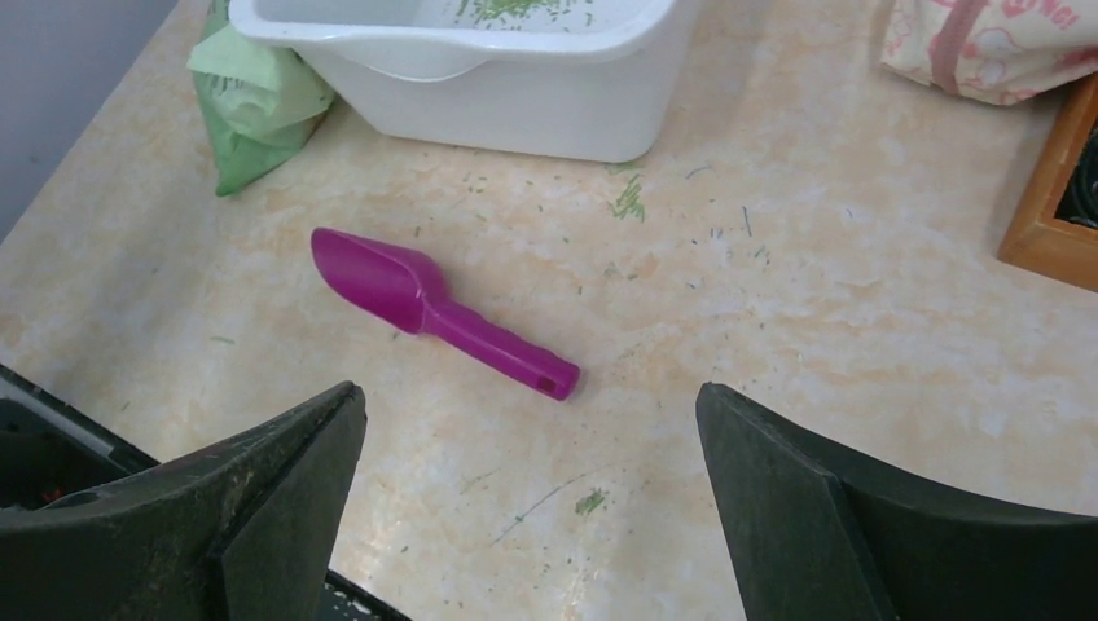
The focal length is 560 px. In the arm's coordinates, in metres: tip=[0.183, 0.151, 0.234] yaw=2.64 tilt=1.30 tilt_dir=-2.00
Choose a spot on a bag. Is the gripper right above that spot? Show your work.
Bag: pixel (989, 48)
Spot straight below the gripper: (632, 489)
Gap right in the image ≈ 0.232 m
Gap up in the image ≈ 0.231 m
Image right, in the arm's axes = (cos(yaw), sin(yaw)) = (cos(2.64), sin(2.64)) = (-0.877, 0.481)
Image up, in the arm's axes = (-sin(yaw), cos(yaw)) = (-0.481, -0.877)
Move = gap right · image right + gap up · image up = 0.232 · (-0.877, 0.481) + 0.231 · (-0.481, -0.877) = (-0.315, -0.091) m
Target = tip + move = (0.183, 0.151) + (-0.315, -0.091) = (-0.132, 0.060) m
Length of the move = √((-0.315)² + (-0.091)²) = 0.328 m
Lined up (within 0.02 m)? 0.328 ≥ 0.02, so no
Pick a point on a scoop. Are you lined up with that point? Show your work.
Scoop: pixel (386, 277)
Spot straight below the gripper: (632, 489)
Gap right in the image ≈ -0.155 m
Gap up in the image ≈ 0.140 m
Image right, in the arm's axes = (cos(yaw), sin(yaw)) = (cos(2.64), sin(2.64)) = (-0.877, 0.481)
Image up, in the arm's axes = (-sin(yaw), cos(yaw)) = (-0.481, -0.877)
Move = gap right · image right + gap up · image up = -0.155 · (-0.877, 0.481) + 0.140 · (-0.481, -0.877) = (0.069, -0.197) m
Target = tip + move = (0.183, 0.151) + (0.069, -0.197) = (0.252, -0.046) m
Length of the move = √(0.069² + (-0.197)²) = 0.209 m
Lined up (within 0.02 m)? 0.209 ≥ 0.02, so no
